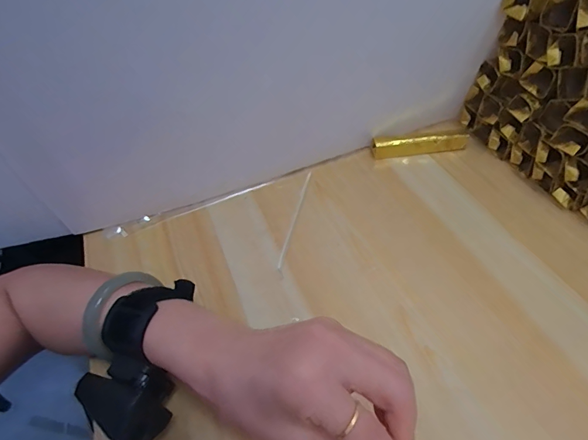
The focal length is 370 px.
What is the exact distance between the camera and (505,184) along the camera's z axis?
0.41 m

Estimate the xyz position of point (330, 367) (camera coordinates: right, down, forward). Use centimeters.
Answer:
(1.7, 6.8, 17.2)

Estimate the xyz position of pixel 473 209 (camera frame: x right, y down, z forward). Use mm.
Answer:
(191, -12, 399)

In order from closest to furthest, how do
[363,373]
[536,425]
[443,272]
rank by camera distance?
[363,373], [536,425], [443,272]

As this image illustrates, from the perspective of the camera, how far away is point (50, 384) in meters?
1.02

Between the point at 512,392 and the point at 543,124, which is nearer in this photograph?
the point at 512,392

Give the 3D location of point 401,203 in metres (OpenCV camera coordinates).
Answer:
(0.118, -0.018, 0.411)

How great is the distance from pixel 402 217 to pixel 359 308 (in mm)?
126

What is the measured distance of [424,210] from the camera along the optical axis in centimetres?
40.4

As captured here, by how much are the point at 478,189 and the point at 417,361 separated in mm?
219

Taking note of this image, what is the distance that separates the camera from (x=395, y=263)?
359mm

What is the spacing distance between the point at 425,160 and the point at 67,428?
114.1cm

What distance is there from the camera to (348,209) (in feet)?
1.33

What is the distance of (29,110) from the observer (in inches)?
11.67

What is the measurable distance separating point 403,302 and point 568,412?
0.13 metres

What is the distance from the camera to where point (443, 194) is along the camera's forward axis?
41.5cm

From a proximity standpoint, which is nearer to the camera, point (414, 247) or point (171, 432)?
point (171, 432)

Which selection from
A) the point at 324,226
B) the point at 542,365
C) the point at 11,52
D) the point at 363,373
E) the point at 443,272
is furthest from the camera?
the point at 324,226

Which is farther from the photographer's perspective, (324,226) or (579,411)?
(324,226)

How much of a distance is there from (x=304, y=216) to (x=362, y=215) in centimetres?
6.3

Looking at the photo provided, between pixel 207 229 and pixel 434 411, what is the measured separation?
259 mm

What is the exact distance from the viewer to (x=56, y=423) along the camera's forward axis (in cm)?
99.9

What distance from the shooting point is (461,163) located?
439 mm
